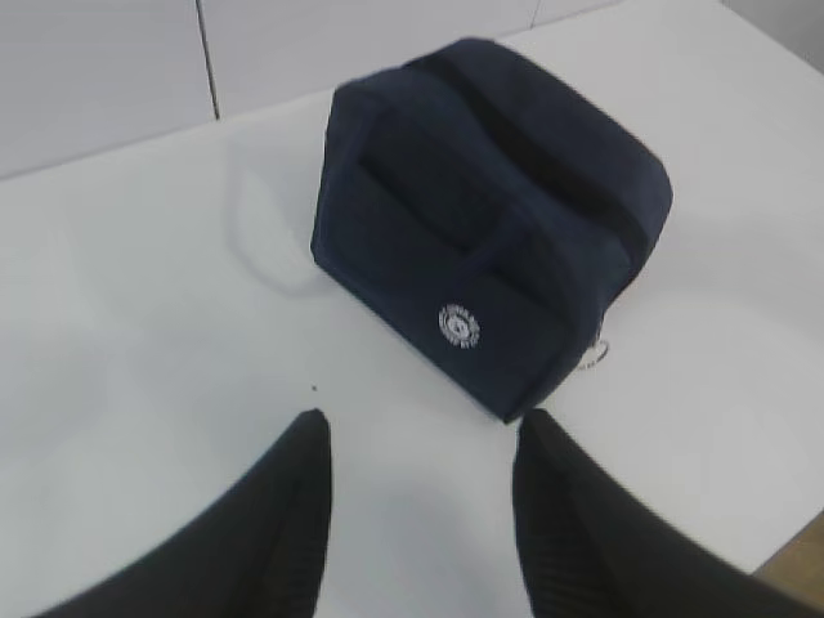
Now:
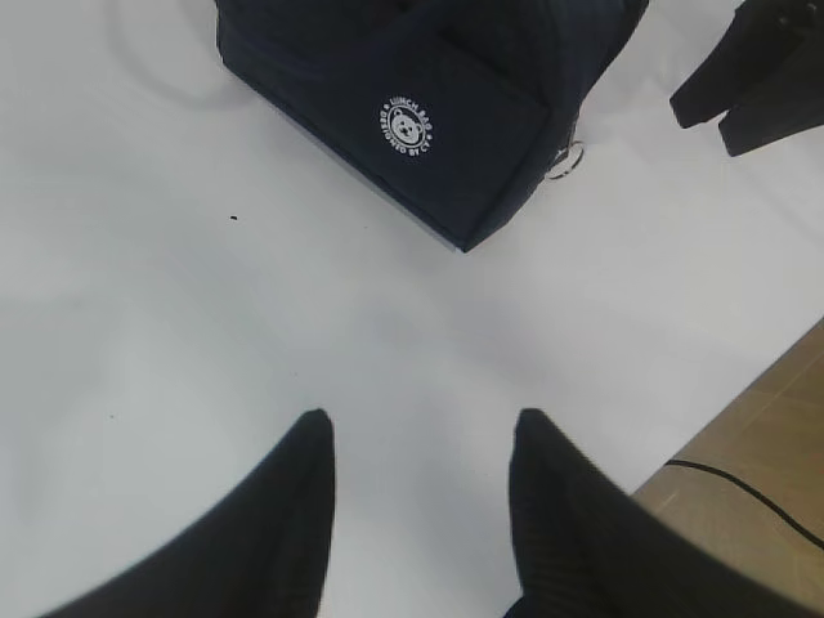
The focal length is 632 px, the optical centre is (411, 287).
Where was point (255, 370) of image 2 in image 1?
hidden
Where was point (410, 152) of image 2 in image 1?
[461, 345]
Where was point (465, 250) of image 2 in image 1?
[505, 422]
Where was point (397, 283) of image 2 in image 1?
[447, 451]
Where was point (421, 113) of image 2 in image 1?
[471, 318]
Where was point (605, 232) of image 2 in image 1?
[632, 410]
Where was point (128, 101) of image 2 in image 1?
[238, 290]
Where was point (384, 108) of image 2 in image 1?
[441, 311]
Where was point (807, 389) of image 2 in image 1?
out of view
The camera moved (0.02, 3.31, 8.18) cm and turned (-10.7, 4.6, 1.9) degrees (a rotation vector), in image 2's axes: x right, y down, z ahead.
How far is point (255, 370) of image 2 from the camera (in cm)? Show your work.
Match in image 1: hidden, so can't triangulate
Depth ≈ 36.0 cm
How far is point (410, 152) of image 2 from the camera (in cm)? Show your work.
Match in image 1: (461, 345)
Lens distortion: small
Corrected for the turn = (461, 345) rotated by (10.7, -4.6, -1.9) degrees = (410, 226)
Shift in y = 226 - 152 = 74 px
Pixels from centre = 226 - 287 = -61 px
Depth = (focal length * move down - pixels from centre * move ahead) / shift = (632 * 3.31 - (-61) * 8.18) / 74 = (2091.92 - (-498.98)) / 74 = 2590.9 / 74 = 35.0 cm
